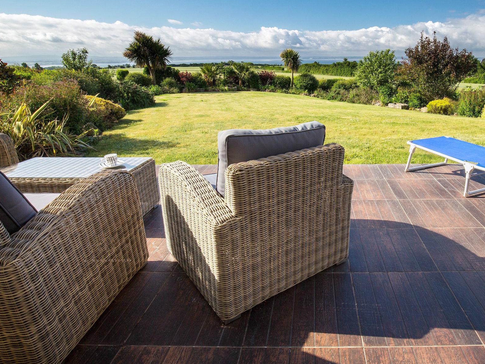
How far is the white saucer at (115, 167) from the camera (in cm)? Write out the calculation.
Endpoints: (99, 165), (125, 165)
Real size ≈ 21.9 cm
Size in the image = 125 − 99 = 26 px
Focal length ≈ 300 px
Depth = focal length × real size ÷ size in the image = 300 × 21.9 ÷ 26 = 252.7 cm
